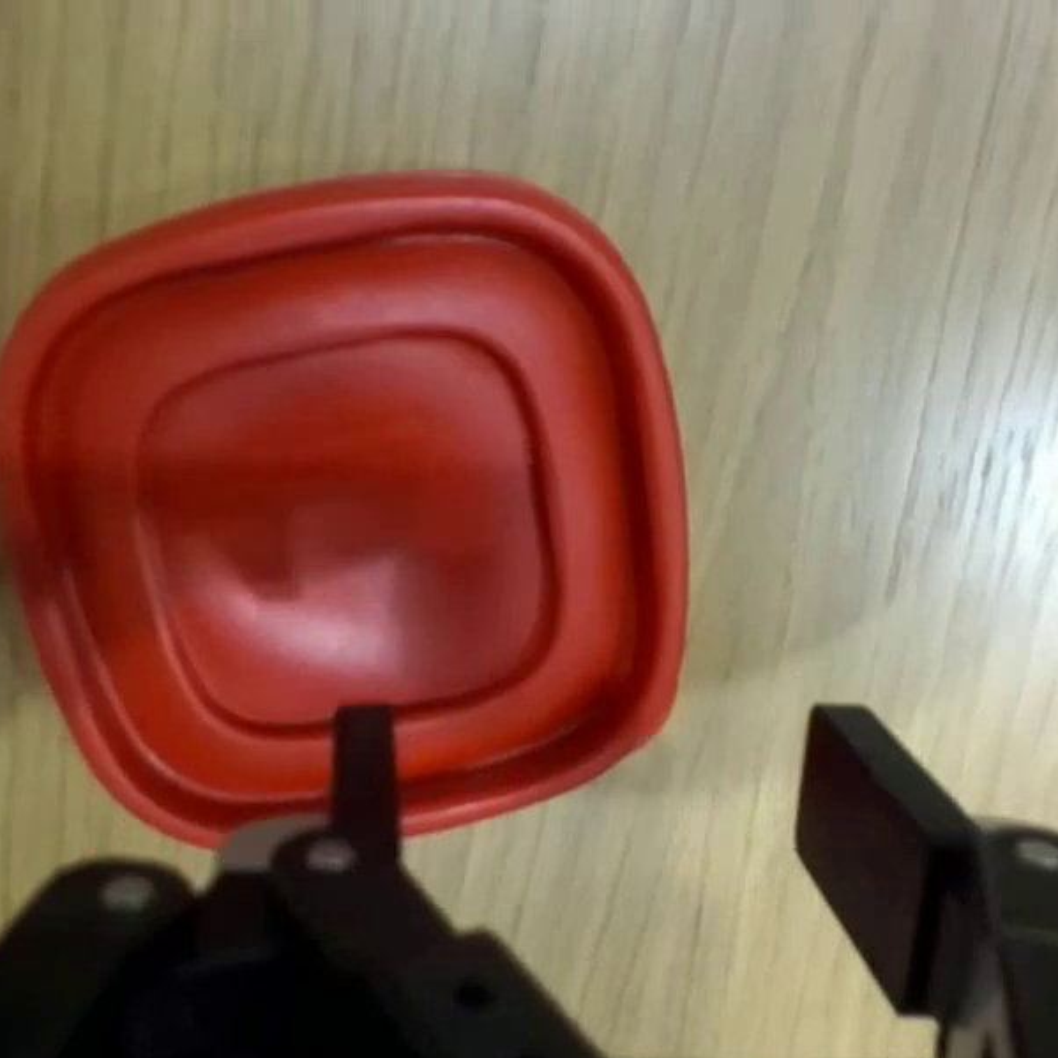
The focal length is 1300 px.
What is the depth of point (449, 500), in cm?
21.3
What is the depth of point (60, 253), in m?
0.209
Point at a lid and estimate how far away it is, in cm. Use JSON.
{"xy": [352, 513], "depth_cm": 21.2}
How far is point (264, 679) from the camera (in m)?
0.222
